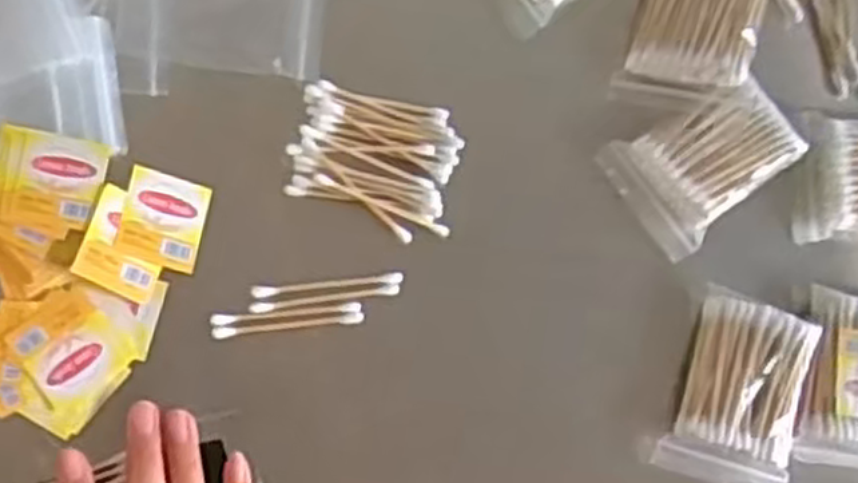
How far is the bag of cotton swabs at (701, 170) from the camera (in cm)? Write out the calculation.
Edges: (634, 215), (774, 103)
Actual size: about 9.0 cm
Apparent size = sqrt((774 - 634)^2 + (215 - 103)^2) = 179 px
Focal length: about 1030 px
Depth = focal length * actual size / apparent size = 1030 * 9.0 / 179 = 51.8 cm
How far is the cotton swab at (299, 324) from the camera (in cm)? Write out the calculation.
Edges: (211, 335), (364, 314)
Actual size: about 7.3 cm
Apparent size = sqrt((364 - 211)^2 + (335 - 314)^2) = 154 px
Depth = focal length * actual size / apparent size = 1030 * 7.3 / 154 = 48.8 cm
